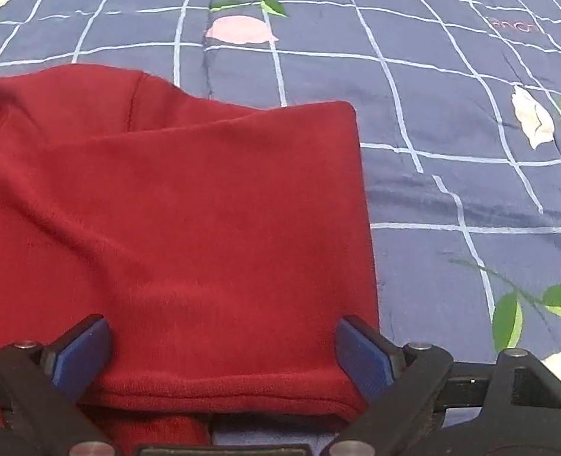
The distance between the lens and the spot at 341,411 is 5 inches.
From where the picture was taken, the spot at 265,254 is about 7 inches away.
The range from the camera to the spot at 499,374 is 3 inches.
From the lens, the spot at 206,97 is about 9 inches away.
The distance between the lens and the spot at 119,6 is 12 inches.
The straight-line distance between the spot at 274,174 and the spot at 341,411 is 4 inches.
The segment joining the spot at 150,269 and the spot at 499,374 has a length of 5 inches.
The spot at 274,174 appears at a camera distance of 7 inches.
